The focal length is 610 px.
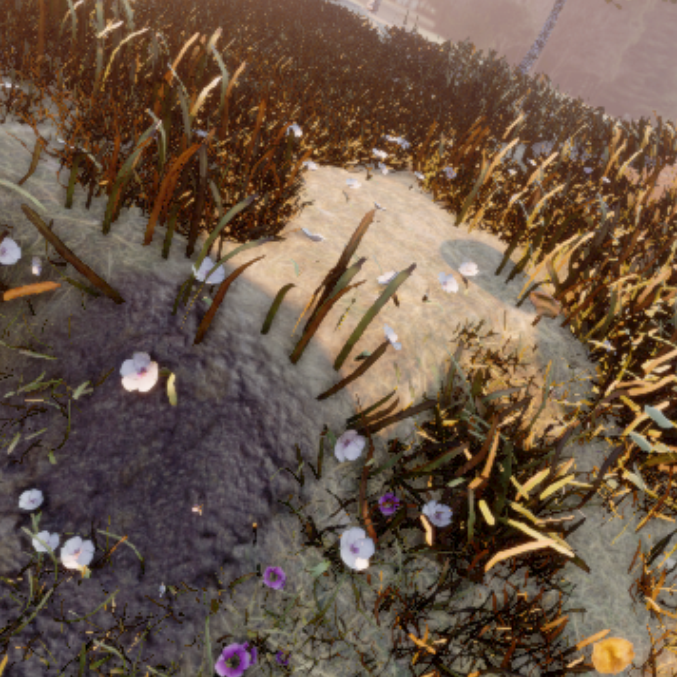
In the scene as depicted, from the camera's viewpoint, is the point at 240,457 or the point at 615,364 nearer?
the point at 240,457

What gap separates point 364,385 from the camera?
202 inches

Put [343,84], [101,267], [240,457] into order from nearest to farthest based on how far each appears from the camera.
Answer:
1. [240,457]
2. [101,267]
3. [343,84]

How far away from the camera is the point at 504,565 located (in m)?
4.81

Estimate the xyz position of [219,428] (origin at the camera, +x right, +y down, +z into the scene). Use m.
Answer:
(-0.81, 0.61, 4.24)

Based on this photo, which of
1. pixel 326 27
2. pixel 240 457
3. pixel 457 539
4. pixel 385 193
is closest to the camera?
pixel 240 457

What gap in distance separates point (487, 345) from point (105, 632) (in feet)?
14.5

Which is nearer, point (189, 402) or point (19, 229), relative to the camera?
point (189, 402)

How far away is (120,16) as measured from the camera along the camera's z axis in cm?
860

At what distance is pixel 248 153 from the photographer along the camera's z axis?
7068 mm

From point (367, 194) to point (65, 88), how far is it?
3991mm

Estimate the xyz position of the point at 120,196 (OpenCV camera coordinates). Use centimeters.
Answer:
(-185, -122, 524)

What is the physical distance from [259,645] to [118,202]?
12.0 ft

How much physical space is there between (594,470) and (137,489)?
161 inches

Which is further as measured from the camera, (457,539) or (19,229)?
(19,229)

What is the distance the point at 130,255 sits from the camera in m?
5.06

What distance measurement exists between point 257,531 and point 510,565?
2064 mm

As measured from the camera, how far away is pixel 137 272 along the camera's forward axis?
4934 mm

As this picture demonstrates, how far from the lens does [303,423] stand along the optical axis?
179 inches

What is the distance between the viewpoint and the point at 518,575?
4770 mm

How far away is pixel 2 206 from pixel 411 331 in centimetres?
373

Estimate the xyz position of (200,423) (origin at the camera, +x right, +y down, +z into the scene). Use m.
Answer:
(-0.94, 0.57, 4.27)

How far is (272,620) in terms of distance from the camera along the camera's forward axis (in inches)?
154
